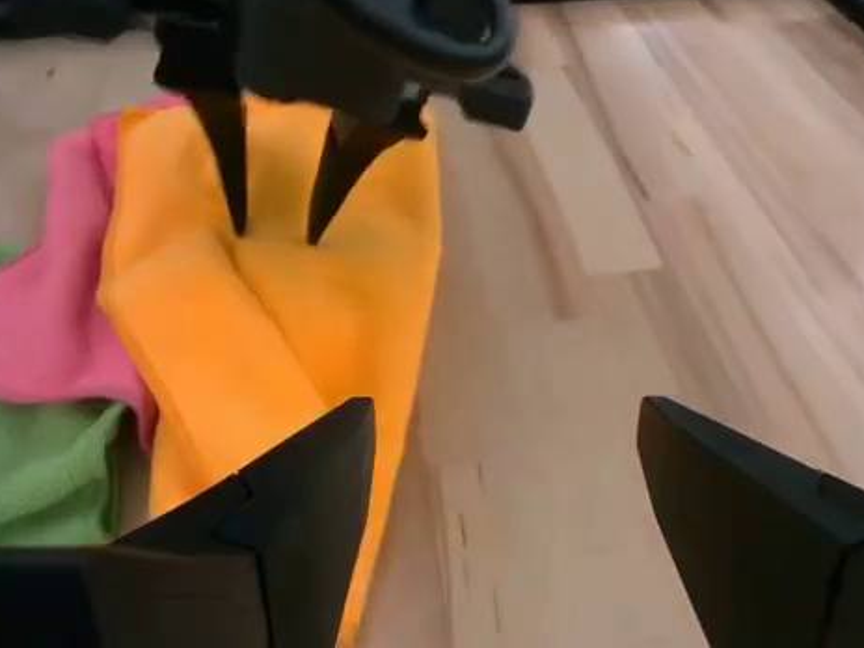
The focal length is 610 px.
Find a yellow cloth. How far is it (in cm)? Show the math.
Location: (270, 324)
Opposite edges: (127, 348), (415, 386)
Span in the image = sqrt((415 - 127)^2 + (386 - 348)^2) = 290 px
Actual span: about 10.9 cm
Distance = focal length * actual span / span in the image = 610 * 10.9 / 290 = 22.9 cm
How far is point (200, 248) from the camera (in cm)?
25.1
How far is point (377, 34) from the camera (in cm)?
15.6
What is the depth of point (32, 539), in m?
0.202
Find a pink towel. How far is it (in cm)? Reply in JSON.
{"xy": [13, 341], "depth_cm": 23.5}
